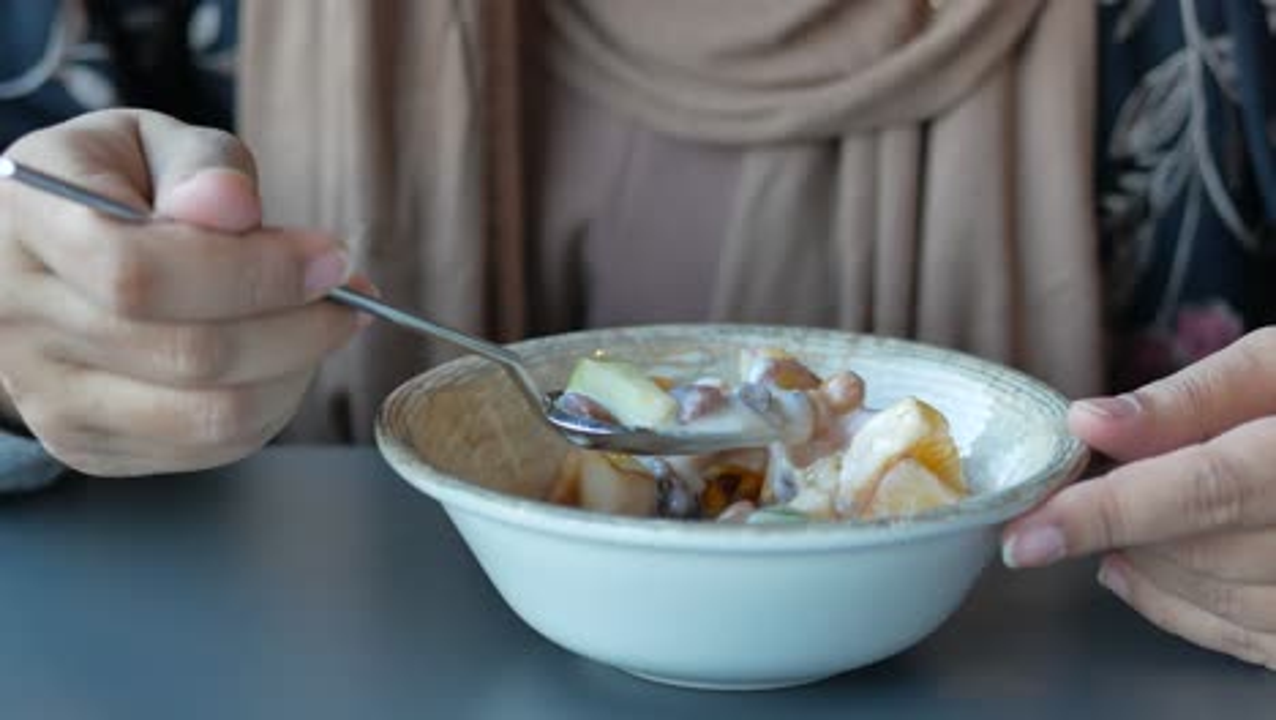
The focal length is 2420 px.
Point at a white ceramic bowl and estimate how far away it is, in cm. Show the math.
Position in the image: (726, 565)
Endpoints: (399, 473), (1070, 478)
Apparent size = sqrt((1070 - 399)^2 + (478 - 473)^2) = 671 px
Actual size ≈ 16.5 cm
Distance from the camera = focal length * actual size / apparent size = 2420 * 16.5 / 671 = 59.5 cm
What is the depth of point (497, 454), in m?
0.692
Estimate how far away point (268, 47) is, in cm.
83.4
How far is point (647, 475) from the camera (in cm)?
66.3
